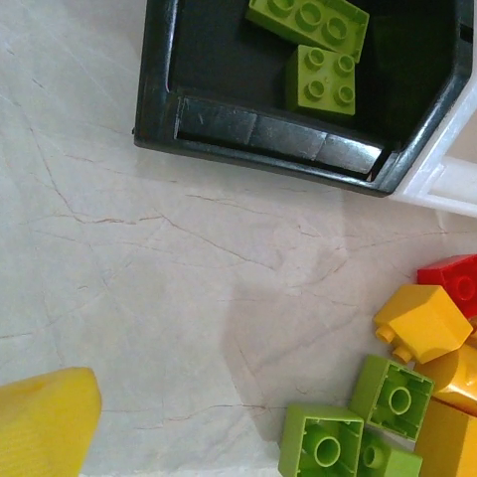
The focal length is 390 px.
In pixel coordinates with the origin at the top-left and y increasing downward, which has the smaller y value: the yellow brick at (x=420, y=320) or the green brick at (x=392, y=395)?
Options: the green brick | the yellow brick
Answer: the yellow brick
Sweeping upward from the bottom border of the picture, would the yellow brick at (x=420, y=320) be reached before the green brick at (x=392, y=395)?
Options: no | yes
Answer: no
